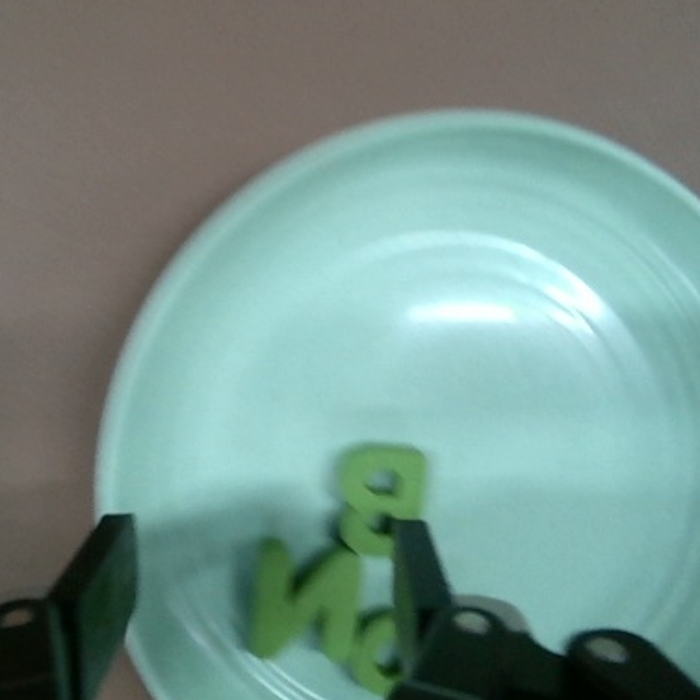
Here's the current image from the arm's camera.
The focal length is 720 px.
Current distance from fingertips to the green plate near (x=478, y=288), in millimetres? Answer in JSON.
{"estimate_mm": 97}

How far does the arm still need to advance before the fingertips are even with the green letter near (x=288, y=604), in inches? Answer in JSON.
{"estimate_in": 1.0}

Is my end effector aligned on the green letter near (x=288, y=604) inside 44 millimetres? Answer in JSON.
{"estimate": true}

